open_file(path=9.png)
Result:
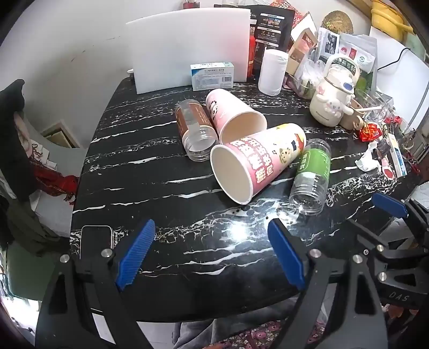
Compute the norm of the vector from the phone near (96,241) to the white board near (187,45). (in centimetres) Approximately 51.0 cm.
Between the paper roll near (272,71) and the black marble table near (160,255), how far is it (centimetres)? The distance is about 48.7 cm.
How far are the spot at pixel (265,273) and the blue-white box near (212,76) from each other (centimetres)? Best guess: 46.9 cm.
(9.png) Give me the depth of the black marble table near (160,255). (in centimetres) 20.6 cm.
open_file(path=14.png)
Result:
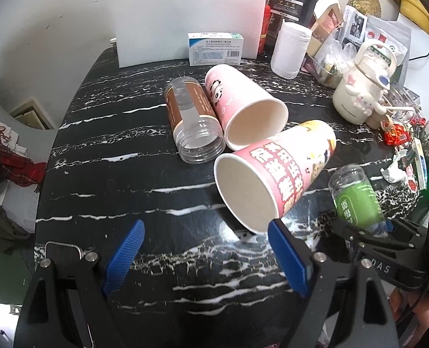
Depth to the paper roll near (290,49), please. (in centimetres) Depth: 29.8 cm.
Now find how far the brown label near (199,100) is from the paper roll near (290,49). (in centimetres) ~27.2 cm
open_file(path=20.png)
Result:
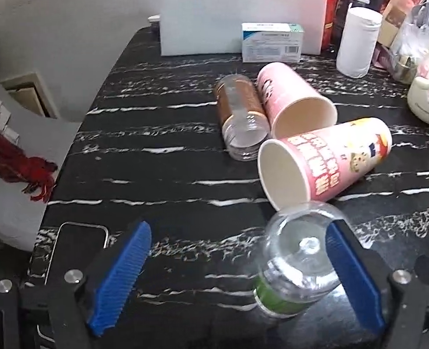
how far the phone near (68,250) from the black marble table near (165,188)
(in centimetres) Roughly 14.5 cm.
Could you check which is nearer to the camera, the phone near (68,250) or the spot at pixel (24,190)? Pretty sure it's the phone near (68,250).
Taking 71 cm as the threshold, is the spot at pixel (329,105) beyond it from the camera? no
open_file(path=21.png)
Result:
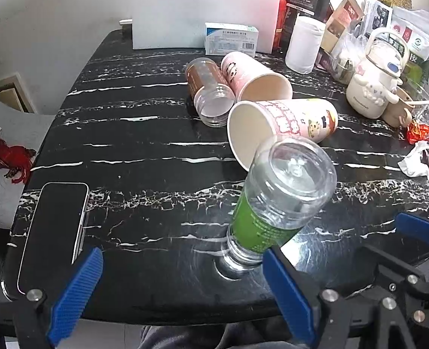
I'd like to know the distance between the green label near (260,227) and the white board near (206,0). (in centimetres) Just about 51.8 cm.
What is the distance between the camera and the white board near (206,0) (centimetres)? About 42.8 cm from the camera.
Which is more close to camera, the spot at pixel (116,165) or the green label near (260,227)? The green label near (260,227), I think.
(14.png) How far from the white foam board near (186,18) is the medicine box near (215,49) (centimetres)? About 10.5 cm, straight-line.
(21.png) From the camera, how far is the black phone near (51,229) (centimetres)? 21.1 cm or so.
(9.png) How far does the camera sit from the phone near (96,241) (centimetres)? Maybe 20.2 cm.
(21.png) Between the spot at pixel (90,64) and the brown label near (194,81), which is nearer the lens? The brown label near (194,81), it seems.
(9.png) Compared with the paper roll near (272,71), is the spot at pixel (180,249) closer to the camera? yes
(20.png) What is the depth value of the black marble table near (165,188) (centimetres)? The depth is 33.4 cm.
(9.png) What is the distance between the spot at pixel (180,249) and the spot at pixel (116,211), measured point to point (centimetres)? Roughly 12.8 cm in a straight line.
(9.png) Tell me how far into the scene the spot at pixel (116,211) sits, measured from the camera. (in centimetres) Close to 24.1 cm.
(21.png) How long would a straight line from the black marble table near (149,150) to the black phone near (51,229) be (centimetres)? About 16.3 cm apart.
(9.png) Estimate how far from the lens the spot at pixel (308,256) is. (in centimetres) I'd say 6.7 cm.
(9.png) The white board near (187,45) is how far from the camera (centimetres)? The camera is 36.1 cm from the white board near (187,45).
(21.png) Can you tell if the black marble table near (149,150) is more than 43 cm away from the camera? no
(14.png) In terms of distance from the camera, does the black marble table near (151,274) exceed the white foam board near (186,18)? no
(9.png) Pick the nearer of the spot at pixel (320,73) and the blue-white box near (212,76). The spot at pixel (320,73) is nearer.
